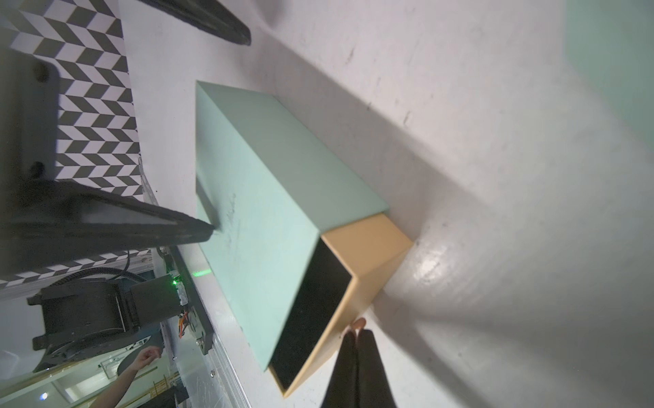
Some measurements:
In this image, the depth of the surface at [304, 91] is roughly 10.4 cm.
Relative to the camera, the surface at [67, 61] sits at a depth of 37.8 cm.
The depth of the surface at [538, 332] is 6.1 cm.
